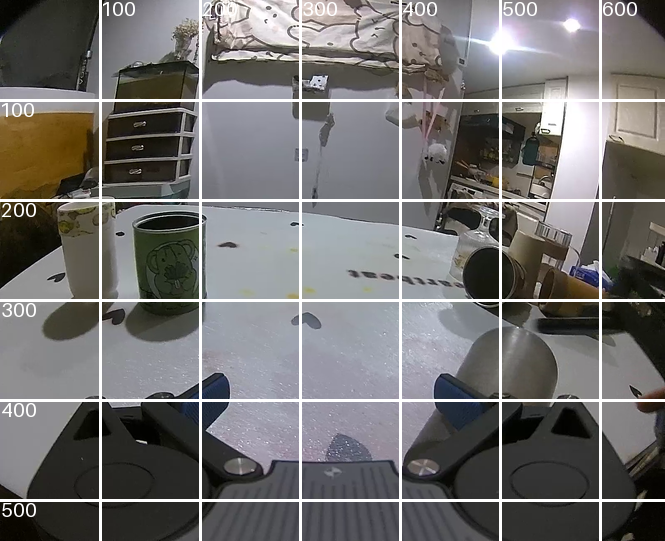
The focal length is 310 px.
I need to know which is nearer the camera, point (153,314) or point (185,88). Point (153,314)
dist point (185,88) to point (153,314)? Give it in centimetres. 108.6 centimeters
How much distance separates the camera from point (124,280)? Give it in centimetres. 31.0 centimeters
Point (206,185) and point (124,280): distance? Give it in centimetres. 105.0 centimeters
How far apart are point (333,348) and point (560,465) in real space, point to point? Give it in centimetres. 22.4 centimeters
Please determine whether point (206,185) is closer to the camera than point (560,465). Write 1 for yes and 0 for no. 0
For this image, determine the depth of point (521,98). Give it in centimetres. 189.8 centimeters
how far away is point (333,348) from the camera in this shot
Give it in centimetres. 26.7 centimeters
